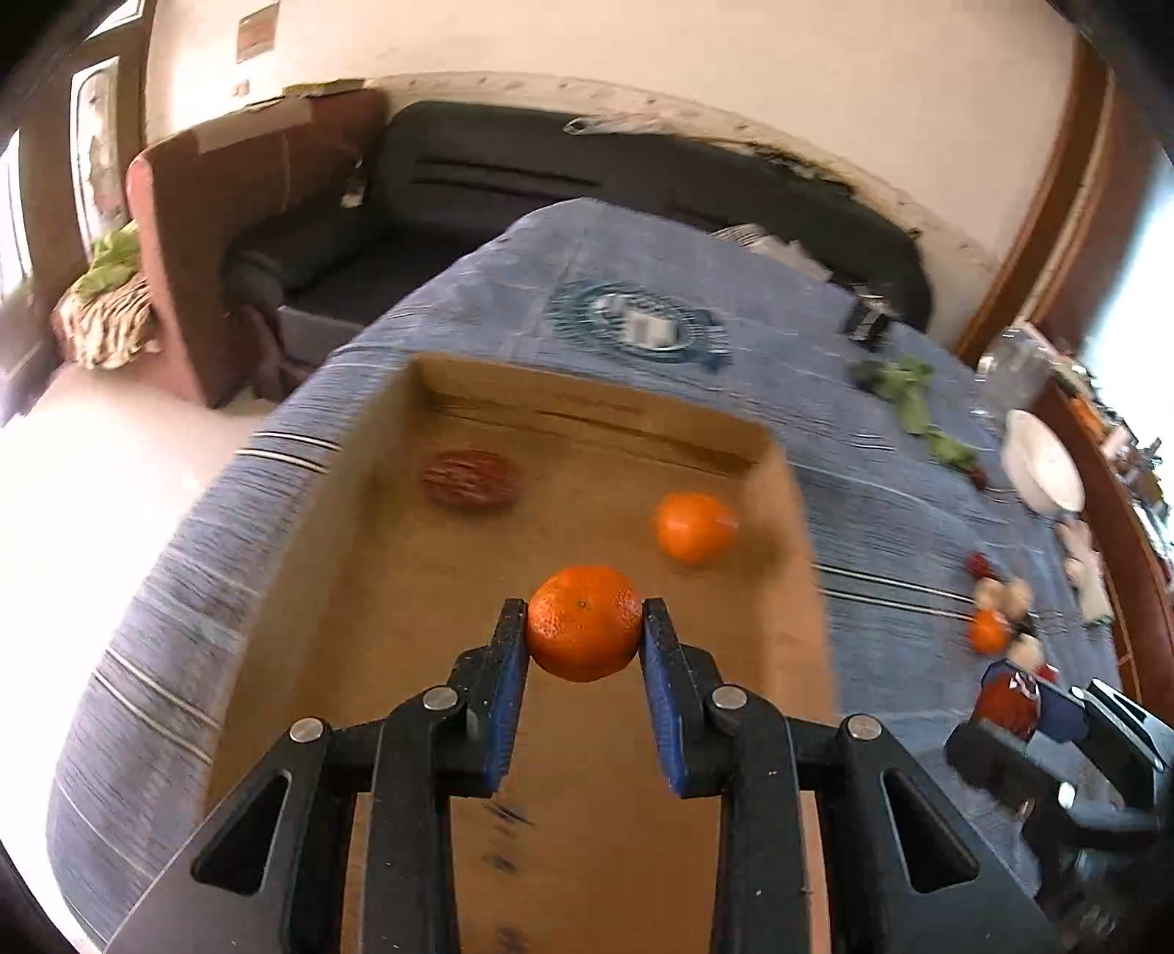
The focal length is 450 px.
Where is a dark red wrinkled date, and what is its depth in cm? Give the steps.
Location: (472, 479)
Endpoints: (420, 480), (518, 480)
Size in pixels = 518 - 420 = 98 px
Real size ≈ 4.5 cm
Depth = focal length * real size / size in pixels = 450 * 4.5 / 98 = 20.7 cm
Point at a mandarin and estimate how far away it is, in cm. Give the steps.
Location: (585, 622)
Endpoints: (527, 621), (642, 625)
Size in pixels = sqrt((642 - 527)^2 + (625 - 621)^2) = 115 px
Real size ≈ 2.9 cm
Depth = focal length * real size / size in pixels = 450 * 2.9 / 115 = 11.3 cm
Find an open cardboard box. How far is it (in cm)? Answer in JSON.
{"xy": [353, 558], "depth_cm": 17.7}
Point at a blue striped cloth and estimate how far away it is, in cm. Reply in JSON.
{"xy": [866, 514], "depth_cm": 26.0}
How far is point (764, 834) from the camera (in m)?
0.046
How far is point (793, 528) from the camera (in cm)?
19.9
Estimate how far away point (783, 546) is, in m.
0.202
